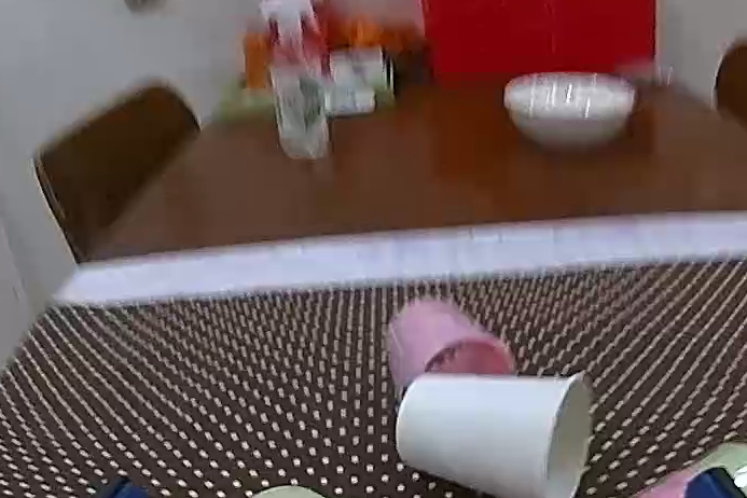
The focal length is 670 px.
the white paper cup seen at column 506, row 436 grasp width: 6.0 cm
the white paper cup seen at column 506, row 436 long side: 10.5 cm
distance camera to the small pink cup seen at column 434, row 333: 39.3 cm
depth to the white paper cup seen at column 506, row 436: 31.6 cm
